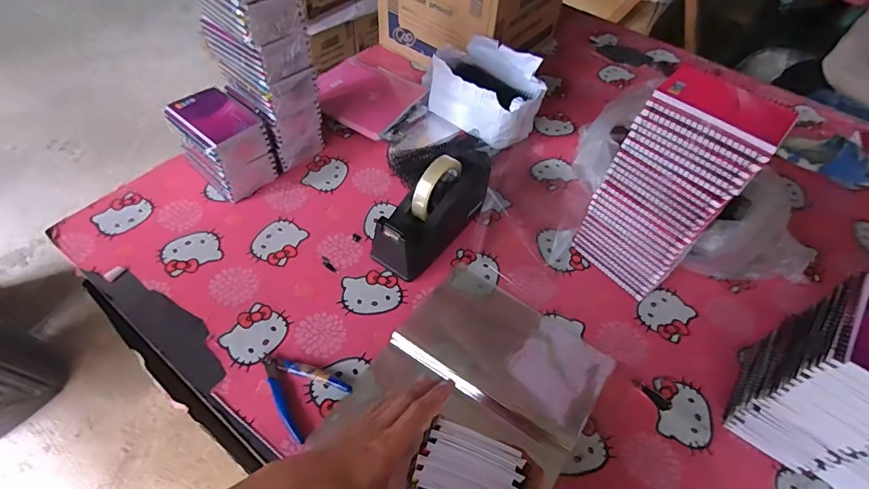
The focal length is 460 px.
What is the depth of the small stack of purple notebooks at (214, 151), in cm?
74.2
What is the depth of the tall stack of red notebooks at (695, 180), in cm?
61.0
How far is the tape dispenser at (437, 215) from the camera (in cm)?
68.0
